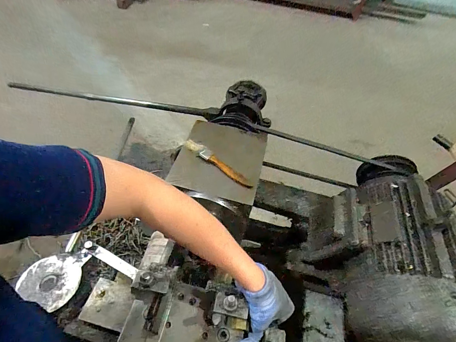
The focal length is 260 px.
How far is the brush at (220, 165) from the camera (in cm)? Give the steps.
Edges: (186, 140), (253, 186)
Physical span across the line of sight ≈ 14.6 cm
Span in pixels = √((253 - 186)² + (186 - 140)²) = 81 px
Depth = focal length × physical span / span in pixels = 260 × 14.6 / 81 = 46.9 cm
